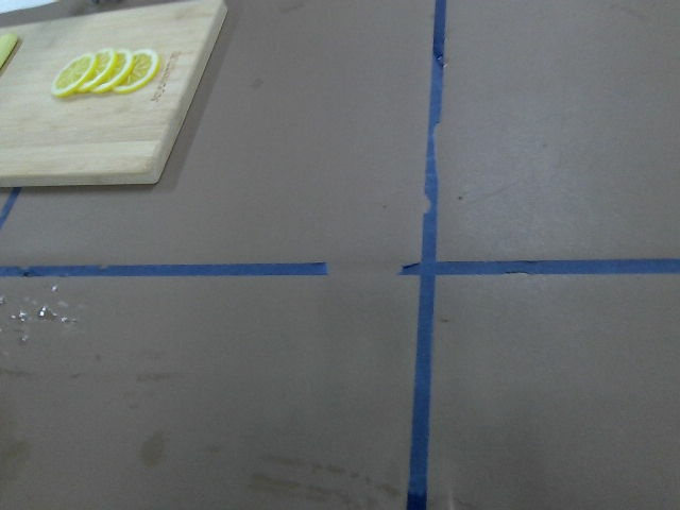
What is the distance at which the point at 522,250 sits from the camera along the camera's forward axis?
1.069 feet

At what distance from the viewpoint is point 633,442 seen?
0.845 feet

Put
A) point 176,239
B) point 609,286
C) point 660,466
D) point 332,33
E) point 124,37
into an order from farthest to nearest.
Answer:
point 124,37 > point 332,33 > point 176,239 > point 609,286 > point 660,466

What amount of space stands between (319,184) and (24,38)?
1.481 ft

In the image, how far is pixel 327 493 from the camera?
0.913 feet

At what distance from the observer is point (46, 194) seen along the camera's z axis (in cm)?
46.1

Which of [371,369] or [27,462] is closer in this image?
[371,369]

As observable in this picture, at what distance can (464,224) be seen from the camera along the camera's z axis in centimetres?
34.5

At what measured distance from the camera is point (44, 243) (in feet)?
1.408

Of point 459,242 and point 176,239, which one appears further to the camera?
point 176,239

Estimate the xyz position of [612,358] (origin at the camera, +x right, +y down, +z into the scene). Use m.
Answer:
(0.155, 0.060, 0.280)

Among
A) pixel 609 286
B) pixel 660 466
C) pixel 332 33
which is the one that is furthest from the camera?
pixel 332 33

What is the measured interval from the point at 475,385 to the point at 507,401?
0.063ft

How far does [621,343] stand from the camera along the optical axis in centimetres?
28.3

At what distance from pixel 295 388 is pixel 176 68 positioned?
344 millimetres

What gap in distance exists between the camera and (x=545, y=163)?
1.165 feet

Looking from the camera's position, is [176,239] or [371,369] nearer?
[371,369]

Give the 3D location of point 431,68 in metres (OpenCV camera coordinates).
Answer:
(0.079, -0.161, 0.429)

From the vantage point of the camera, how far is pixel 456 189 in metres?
0.361

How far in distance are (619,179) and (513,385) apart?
0.164 meters

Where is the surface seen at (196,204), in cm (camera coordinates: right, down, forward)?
(-12.2, -4.1, 41.2)

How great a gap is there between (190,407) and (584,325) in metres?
0.253

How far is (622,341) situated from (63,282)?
40.9 centimetres
